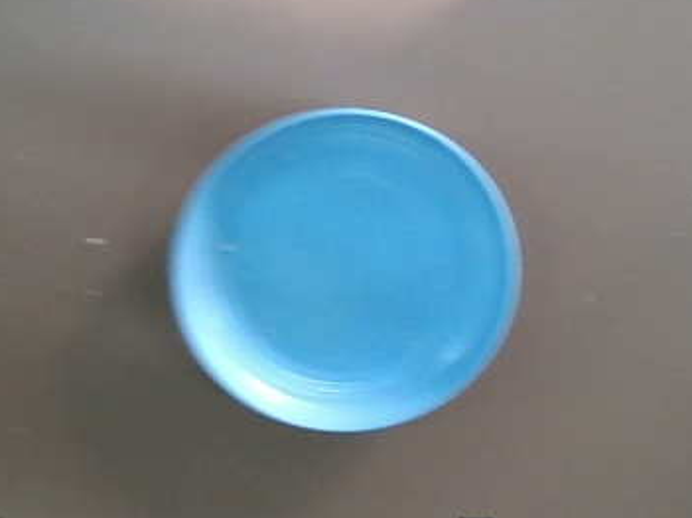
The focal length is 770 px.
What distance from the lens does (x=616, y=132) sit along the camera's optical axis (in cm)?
46.1

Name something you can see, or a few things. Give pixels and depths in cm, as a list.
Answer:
- blue plate (346,268): 46.6 cm

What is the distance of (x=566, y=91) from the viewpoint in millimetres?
452

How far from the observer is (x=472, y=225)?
455 millimetres

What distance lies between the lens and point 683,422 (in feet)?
1.720

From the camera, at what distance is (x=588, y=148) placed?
463 millimetres

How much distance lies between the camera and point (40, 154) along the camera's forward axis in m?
0.437

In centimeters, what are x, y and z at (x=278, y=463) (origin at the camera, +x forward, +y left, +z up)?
(51.2, 4.6, -13.7)

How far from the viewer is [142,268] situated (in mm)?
463

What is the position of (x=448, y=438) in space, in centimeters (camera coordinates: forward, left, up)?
(51.5, -6.7, -11.9)

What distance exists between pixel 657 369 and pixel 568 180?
0.470 feet

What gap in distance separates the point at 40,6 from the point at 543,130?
0.297 m

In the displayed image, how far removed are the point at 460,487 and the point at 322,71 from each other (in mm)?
292

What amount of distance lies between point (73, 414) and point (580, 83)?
0.376 m

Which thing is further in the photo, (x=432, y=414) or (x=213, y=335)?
(x=432, y=414)

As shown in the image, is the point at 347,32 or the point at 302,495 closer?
the point at 347,32

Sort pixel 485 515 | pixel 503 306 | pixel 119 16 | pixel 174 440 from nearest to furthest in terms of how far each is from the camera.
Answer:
pixel 119 16
pixel 503 306
pixel 174 440
pixel 485 515

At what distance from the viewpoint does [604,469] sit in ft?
1.742
